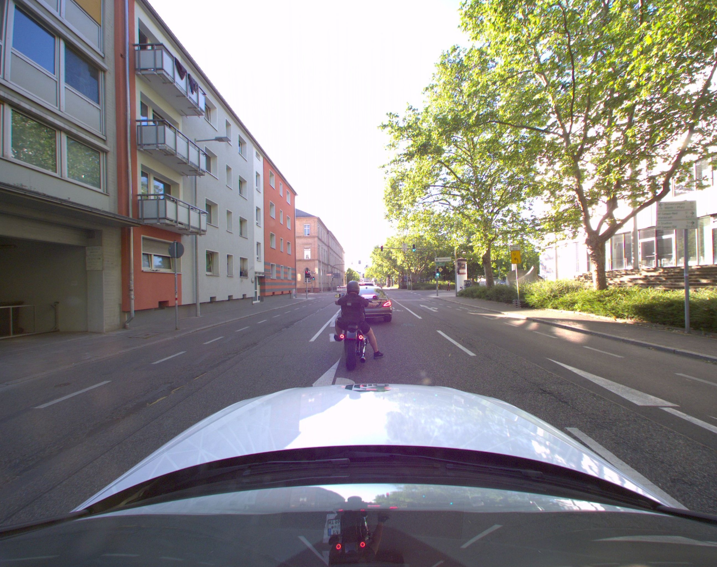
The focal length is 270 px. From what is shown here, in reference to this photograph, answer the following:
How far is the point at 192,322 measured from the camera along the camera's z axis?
11.3 meters

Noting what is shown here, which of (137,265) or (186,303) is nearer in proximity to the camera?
(137,265)

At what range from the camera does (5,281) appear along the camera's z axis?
9104 mm

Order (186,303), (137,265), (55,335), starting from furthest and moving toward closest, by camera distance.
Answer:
(186,303)
(137,265)
(55,335)

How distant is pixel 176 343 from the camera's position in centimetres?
766

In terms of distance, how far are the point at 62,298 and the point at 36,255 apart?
169 cm

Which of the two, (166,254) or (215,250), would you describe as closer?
(166,254)

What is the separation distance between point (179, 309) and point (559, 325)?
1569cm

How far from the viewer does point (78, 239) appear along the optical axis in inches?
340

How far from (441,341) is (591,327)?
18.2 ft

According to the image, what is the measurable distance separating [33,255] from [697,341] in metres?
19.4

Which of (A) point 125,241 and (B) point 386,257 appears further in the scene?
(B) point 386,257

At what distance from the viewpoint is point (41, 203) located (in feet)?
21.4

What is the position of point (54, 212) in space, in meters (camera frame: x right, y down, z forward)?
(-8.45, -1.87, 7.34)

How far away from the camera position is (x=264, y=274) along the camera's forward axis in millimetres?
21428

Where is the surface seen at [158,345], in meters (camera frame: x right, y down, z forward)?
(-5.75, 1.76, 7.52)

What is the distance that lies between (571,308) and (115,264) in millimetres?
17867

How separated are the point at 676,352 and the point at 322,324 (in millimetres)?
9464

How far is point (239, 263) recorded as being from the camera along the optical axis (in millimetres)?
17848

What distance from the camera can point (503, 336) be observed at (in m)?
7.52

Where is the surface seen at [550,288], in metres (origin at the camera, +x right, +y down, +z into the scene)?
(9.33, 0.31, 13.38)

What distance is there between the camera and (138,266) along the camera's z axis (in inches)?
393

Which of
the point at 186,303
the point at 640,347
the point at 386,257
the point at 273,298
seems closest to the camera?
the point at 640,347
